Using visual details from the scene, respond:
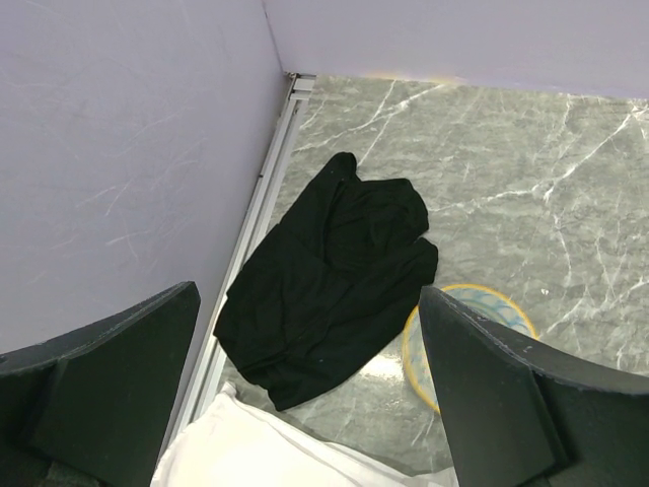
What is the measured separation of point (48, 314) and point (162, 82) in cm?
21.1

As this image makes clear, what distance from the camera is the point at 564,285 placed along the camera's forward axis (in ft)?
1.38

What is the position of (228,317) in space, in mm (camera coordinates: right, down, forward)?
(-105, 79, 442)

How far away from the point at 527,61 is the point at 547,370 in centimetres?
53.9

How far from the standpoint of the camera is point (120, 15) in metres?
0.29

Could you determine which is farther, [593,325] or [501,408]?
[593,325]

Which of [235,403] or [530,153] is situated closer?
[235,403]

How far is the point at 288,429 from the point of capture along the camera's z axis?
0.39 metres

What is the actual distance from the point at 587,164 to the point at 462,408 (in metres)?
0.48

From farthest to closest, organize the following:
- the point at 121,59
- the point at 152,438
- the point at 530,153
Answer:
the point at 530,153 > the point at 121,59 > the point at 152,438

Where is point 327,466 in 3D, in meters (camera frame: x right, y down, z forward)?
(0.004, 0.209, 0.374)

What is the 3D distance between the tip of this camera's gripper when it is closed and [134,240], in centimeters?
25.1

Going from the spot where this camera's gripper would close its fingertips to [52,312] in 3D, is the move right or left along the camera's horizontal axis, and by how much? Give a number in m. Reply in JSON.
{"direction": "left", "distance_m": 0.185}

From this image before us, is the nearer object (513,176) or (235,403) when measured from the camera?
(235,403)

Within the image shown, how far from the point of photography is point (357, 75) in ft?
1.92

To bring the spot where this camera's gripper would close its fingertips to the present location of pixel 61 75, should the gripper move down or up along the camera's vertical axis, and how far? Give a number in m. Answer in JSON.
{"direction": "up", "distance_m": 0.128}

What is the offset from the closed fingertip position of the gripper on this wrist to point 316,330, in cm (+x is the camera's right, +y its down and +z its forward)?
(-0.1, 7.1, 27.1)

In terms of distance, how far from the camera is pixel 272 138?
592 mm

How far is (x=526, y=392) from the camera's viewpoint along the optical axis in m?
0.07

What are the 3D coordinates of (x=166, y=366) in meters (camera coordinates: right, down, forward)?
(-0.048, 0.037, 0.120)

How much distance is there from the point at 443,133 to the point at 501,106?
0.09 metres

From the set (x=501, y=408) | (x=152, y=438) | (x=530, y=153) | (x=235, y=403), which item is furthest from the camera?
(x=530, y=153)

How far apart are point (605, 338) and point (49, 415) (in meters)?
0.47

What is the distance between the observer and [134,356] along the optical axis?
0.327 feet

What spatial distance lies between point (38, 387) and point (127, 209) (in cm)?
29.3

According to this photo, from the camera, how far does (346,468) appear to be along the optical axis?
372mm

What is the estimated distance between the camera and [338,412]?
40.5cm
